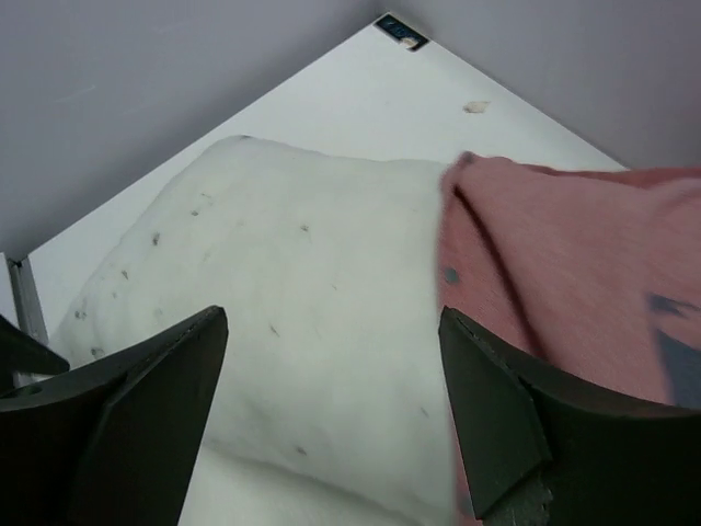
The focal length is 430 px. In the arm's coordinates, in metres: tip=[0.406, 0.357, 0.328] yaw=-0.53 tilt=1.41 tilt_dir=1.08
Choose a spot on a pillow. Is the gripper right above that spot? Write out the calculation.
Pillow: pixel (312, 246)
Where the gripper would land: (390, 404)
Offset right in the image ≈ -0.051 m
Offset up in the image ≈ 0.113 m
Image right, in the arm's axes = (cos(yaw), sin(yaw)) = (cos(-0.53), sin(-0.53)) = (0.863, -0.506)
Image up, in the arm's axes = (-sin(yaw), cos(yaw)) = (0.506, 0.863)
Move = offset right · image right + offset up · image up = -0.051 · (0.863, -0.506) + 0.113 · (0.506, 0.863) = (0.013, 0.123) m
Target = tip + move = (0.406, 0.357) + (0.013, 0.123) = (0.419, 0.480) m
Length of the move = √(0.013² + 0.123²) = 0.124 m
Lined up (within 0.02 m)? 0.124 ≥ 0.02, so no
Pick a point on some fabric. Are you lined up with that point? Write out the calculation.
Fabric: pixel (575, 265)
Where the gripper would land: (390, 404)
Offset right in the image ≈ 0.117 m
Offset up in the image ≈ 0.066 m
Image right, in the arm's axes = (cos(yaw), sin(yaw)) = (cos(-0.53), sin(-0.53)) = (0.863, -0.506)
Image up, in the arm's axes = (-sin(yaw), cos(yaw)) = (0.506, 0.863)
Move = offset right · image right + offset up · image up = 0.117 · (0.863, -0.506) + 0.066 · (0.506, 0.863) = (0.134, -0.002) m
Target = tip + move = (0.406, 0.357) + (0.134, -0.002) = (0.540, 0.355) m
Length of the move = √(0.134² + (-0.002)²) = 0.134 m
Lined up (within 0.02 m)? 0.134 ≥ 0.02, so no
